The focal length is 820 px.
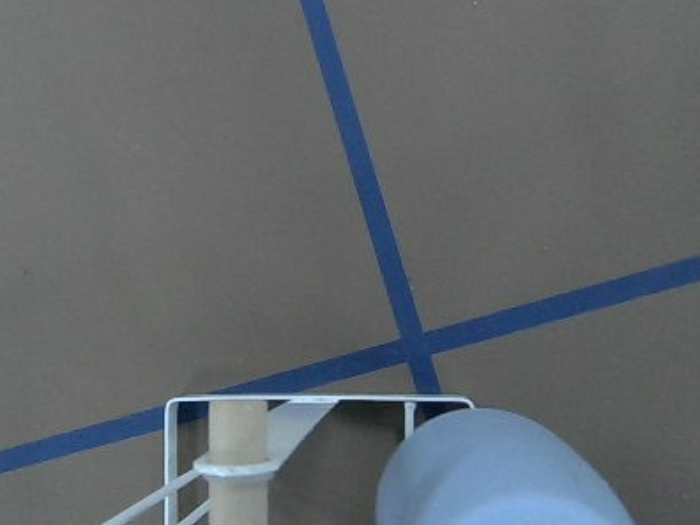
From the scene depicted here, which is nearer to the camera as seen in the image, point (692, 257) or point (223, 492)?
point (223, 492)

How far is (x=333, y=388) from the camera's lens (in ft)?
1.179

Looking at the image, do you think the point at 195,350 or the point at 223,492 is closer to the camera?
the point at 223,492

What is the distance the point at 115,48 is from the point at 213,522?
0.265 metres

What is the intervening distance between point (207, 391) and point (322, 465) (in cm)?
6.1

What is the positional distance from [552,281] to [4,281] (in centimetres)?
25.0

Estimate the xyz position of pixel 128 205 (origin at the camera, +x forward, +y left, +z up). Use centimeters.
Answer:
(37.4, 10.3, 2.6)

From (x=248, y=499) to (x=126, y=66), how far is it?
259mm

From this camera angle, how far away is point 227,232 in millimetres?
369

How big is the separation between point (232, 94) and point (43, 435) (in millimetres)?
181

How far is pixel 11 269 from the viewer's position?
0.378 metres

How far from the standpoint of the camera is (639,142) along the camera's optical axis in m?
0.357

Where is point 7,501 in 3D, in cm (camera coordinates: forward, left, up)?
(37.0, 15.9, -11.1)

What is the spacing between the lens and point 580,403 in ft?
1.153

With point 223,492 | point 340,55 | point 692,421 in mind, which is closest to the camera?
point 223,492

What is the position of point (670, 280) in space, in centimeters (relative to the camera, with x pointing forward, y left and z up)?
(35.2, -13.2, -0.7)

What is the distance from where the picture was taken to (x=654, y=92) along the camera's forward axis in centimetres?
35.7

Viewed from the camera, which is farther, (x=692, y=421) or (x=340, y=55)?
(x=340, y=55)

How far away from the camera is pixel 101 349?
37.1cm

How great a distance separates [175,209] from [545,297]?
0.550 feet

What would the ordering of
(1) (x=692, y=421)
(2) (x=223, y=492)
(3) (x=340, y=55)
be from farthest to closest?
(3) (x=340, y=55) > (1) (x=692, y=421) > (2) (x=223, y=492)

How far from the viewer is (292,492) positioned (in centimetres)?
35.7

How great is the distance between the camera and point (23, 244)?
378mm
